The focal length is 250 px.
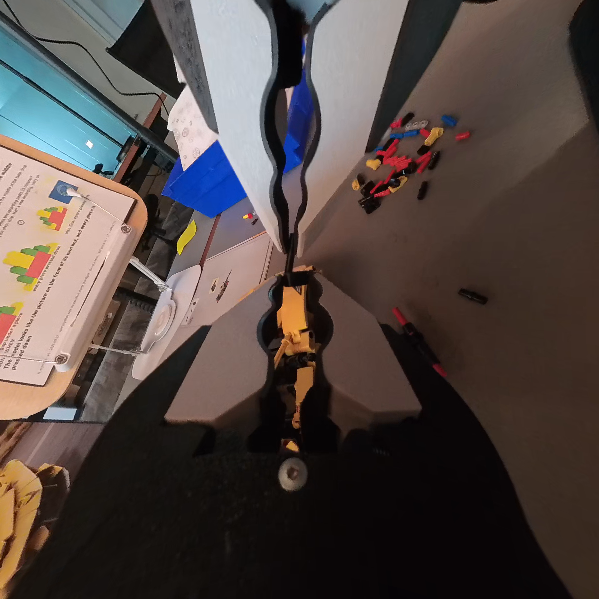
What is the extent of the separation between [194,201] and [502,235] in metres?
0.495

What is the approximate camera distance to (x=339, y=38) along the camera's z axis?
0.075 meters

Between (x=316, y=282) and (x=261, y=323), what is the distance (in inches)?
1.56

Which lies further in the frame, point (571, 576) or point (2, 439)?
point (2, 439)

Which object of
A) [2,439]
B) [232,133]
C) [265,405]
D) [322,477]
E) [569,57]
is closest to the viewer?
[322,477]

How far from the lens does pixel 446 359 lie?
0.161 metres

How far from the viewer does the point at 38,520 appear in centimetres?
30.1

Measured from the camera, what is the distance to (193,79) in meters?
0.088

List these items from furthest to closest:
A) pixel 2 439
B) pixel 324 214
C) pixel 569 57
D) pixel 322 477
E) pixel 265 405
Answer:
pixel 2 439 → pixel 569 57 → pixel 324 214 → pixel 265 405 → pixel 322 477

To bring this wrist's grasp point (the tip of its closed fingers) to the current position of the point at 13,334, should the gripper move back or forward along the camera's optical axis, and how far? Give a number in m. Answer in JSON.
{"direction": "forward", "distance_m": 0.152}

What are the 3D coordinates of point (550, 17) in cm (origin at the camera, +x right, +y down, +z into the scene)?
(20.3, -22.9, 20.3)

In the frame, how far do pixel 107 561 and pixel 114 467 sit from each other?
18 mm

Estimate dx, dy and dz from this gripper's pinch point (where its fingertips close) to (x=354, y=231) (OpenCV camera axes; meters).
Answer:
(0.056, -0.055, 0.104)

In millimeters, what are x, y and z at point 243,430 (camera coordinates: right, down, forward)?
(-15, 36, 68)

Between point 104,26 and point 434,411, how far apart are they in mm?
5659

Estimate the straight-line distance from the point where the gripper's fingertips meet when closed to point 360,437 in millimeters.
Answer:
106

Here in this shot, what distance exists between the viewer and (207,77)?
0.087 meters

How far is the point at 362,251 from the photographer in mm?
239

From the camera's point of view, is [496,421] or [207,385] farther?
[496,421]

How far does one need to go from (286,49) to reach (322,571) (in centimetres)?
14.0

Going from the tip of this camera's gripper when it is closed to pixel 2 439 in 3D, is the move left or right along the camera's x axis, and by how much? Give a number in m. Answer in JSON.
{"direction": "left", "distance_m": 0.353}

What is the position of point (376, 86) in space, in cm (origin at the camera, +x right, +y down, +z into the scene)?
(2.5, -6.8, 8.1)

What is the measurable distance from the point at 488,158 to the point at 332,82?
0.583 feet

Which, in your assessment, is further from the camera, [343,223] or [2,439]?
[2,439]

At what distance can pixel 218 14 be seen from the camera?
76 mm

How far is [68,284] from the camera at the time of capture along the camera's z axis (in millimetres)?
336

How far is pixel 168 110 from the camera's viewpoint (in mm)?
3864
